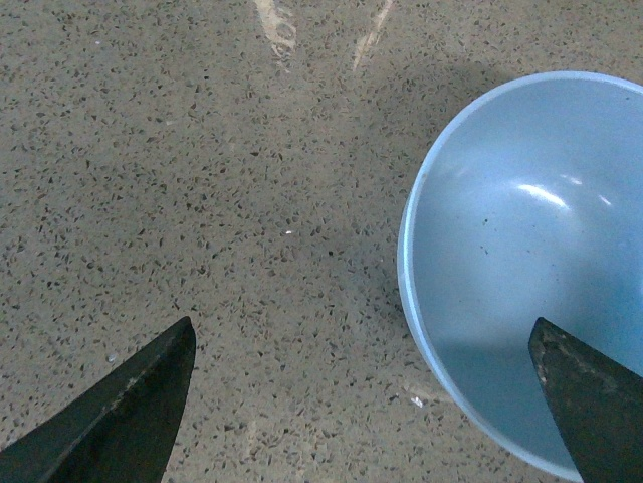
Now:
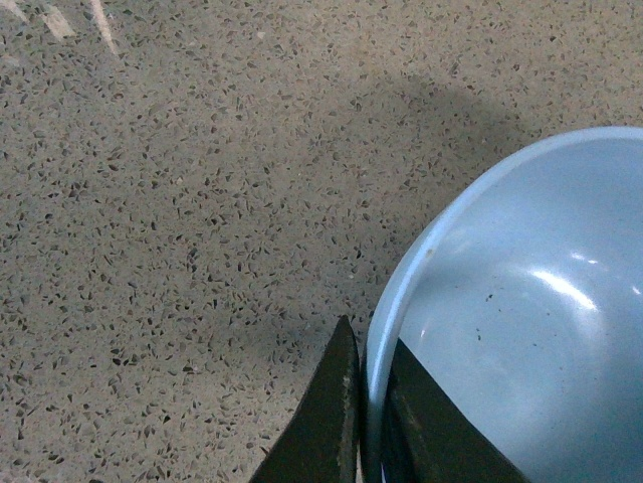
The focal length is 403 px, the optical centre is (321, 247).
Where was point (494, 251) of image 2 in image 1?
moved
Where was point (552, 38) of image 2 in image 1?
out of view
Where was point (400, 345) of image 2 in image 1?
on the gripper
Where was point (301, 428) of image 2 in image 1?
on the gripper
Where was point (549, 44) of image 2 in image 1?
out of view
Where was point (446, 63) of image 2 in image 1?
out of view
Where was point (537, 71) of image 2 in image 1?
out of view
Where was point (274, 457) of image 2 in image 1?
on the gripper
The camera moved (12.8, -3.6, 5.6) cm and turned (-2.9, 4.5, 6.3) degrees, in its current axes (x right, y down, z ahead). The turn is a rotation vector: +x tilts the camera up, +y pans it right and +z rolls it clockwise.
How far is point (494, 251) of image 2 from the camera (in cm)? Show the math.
In image 1: it moved, so can't triangulate
Estimated depth ≈ 12.5 cm
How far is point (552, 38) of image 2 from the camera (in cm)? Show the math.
In image 1: out of view, so can't triangulate
Estimated depth ≈ 17.9 cm
